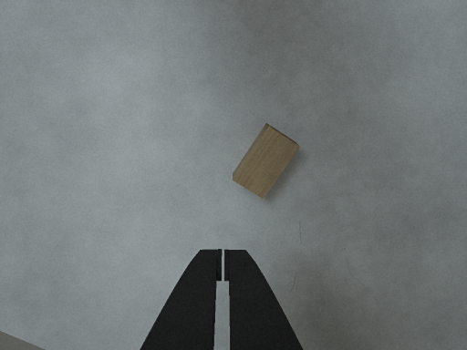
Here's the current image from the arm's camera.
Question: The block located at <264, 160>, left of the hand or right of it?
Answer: Easy: right.

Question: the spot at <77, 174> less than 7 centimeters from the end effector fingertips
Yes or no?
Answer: no

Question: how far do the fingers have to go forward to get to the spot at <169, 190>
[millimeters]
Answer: That'd be 125 millimeters.

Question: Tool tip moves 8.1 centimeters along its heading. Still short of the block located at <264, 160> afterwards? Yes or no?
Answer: yes

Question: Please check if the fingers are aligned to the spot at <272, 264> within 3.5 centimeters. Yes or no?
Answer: no

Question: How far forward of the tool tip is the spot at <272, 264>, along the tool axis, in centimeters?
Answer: About 12.4 centimeters.

